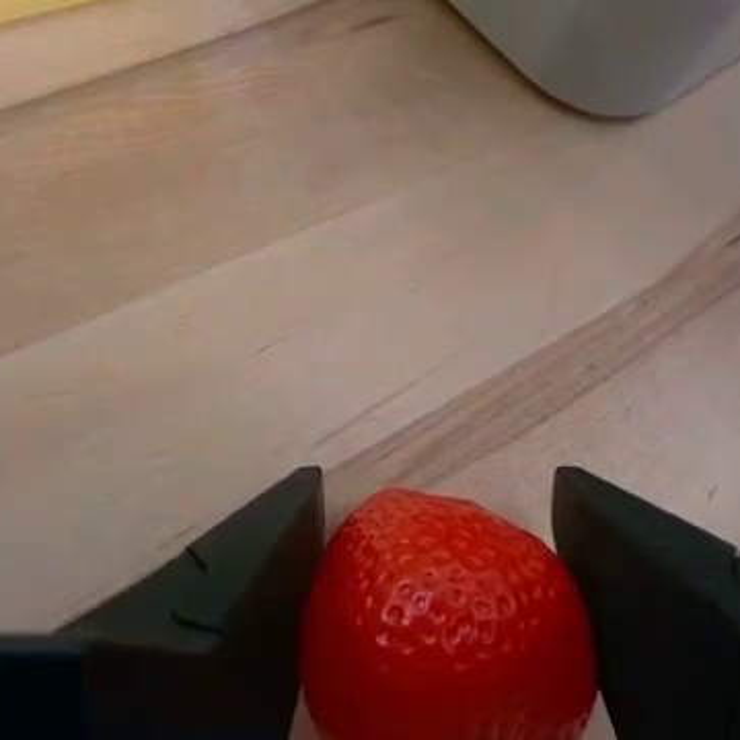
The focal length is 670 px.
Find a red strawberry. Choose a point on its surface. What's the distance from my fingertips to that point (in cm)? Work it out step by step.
Where the fingertips would meet: pixel (443, 492), depth ≈ 11.0 cm
Red strawberry: pixel (447, 638), depth ≈ 7.8 cm
Forward = object depth - fingertip depth = 7.8 - 11.0 = -3.2 cm
Right of the fingertips ≈ -0.2 cm
Down from the fingertips ≈ 1.2 cm
Distance = sqrt(forward^2 + right^2 + down^2) = sqrt((-3.2)^2 + (-0.2)^2 + 1.2^2) = 3.4 cm
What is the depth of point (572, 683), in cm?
8.2
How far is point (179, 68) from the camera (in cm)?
14.0
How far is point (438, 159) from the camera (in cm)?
14.5
